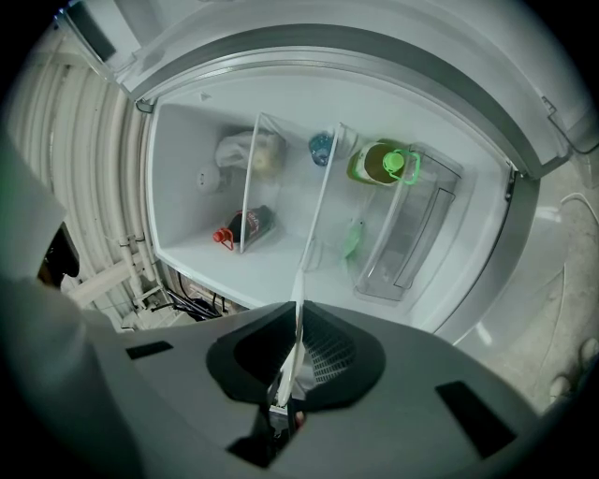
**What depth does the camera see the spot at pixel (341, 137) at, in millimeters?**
342 millimeters.

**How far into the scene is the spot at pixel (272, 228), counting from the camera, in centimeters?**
66.3 centimeters.

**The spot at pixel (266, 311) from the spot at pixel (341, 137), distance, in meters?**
0.434 meters.

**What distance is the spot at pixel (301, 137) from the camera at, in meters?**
0.421 meters.

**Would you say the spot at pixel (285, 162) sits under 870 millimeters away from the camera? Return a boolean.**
True

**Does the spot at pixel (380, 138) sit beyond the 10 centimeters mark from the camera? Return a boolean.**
True

